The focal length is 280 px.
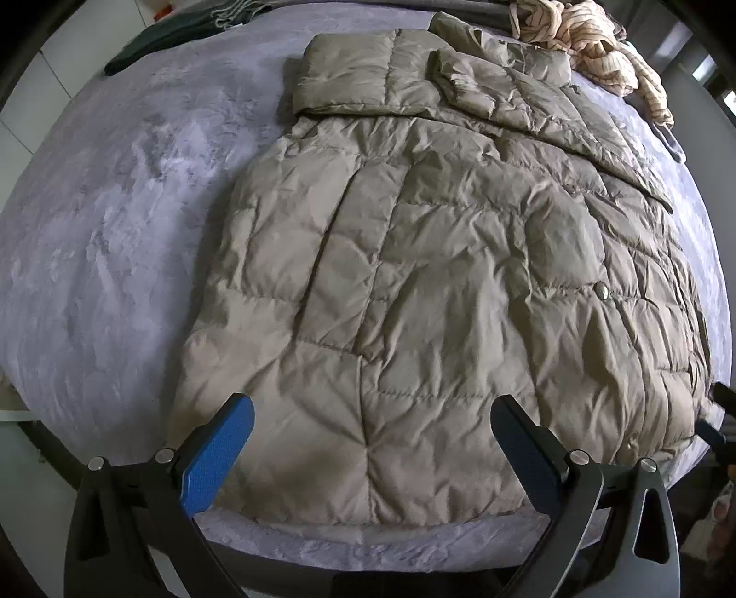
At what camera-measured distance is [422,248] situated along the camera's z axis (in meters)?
0.182

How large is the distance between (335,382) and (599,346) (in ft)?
0.605

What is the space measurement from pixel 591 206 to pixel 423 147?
0.585ft

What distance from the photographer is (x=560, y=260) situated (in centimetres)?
17.3

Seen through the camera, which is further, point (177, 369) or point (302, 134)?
point (302, 134)

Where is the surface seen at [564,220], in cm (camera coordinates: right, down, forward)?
(16.1, -7.4, 18.3)

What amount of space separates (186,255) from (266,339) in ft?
0.344

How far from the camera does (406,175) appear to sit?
0.198 metres

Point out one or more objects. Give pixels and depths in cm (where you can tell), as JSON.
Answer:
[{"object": "grey bed", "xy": [115, 220]}, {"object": "jacket", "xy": [414, 257], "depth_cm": 18.1}]

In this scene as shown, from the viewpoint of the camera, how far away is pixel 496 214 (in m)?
0.187

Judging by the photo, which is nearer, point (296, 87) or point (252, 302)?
point (252, 302)

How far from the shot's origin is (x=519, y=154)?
0.651ft

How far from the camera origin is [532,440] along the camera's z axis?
68 millimetres

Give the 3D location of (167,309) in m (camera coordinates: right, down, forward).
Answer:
(-0.147, -0.002, 0.171)

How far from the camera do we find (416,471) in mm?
138

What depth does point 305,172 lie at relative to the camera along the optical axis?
18.0 cm

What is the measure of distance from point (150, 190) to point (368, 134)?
0.212 meters
